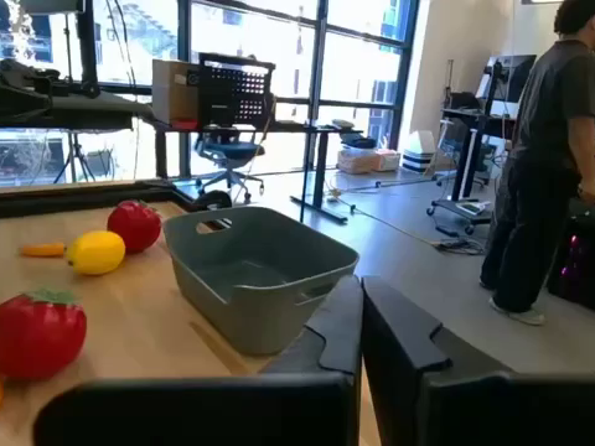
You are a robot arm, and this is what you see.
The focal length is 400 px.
If an object at the centre and the red tomato seen at (x=36, y=326) were listed from left to right, would the red tomato seen at (x=36, y=326) be listed before or after the centre object?
before
If this photo were printed and then turned round through a half circle, which side would the red tomato seen at (x=36, y=326) be on, left or right?
right
Would the test x > width / 2 evaluate to true for the yellow lemon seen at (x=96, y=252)?
no
Suppose the left side of the image were blacked out. Would the yellow lemon be hidden?
yes
Rebuilding this photo as paper cutout layers, should the red tomato seen at (x=36, y=326) be placed in front of the yellow lemon?
yes
